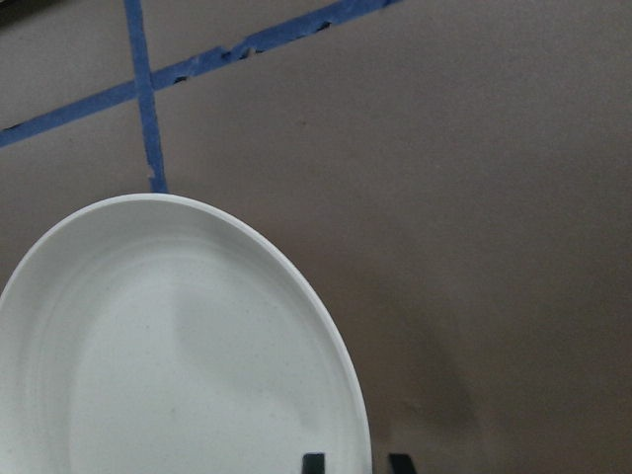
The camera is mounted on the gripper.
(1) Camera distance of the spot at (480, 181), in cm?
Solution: About 17.4 cm from the camera.
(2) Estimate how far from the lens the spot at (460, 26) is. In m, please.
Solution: That's 0.177 m.
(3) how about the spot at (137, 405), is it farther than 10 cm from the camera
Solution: yes
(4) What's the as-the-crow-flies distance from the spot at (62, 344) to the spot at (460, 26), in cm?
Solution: Around 23.9 cm.
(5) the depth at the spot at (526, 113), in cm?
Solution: Estimated at 16.8 cm.
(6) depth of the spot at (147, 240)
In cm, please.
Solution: Looks like 21.5 cm.
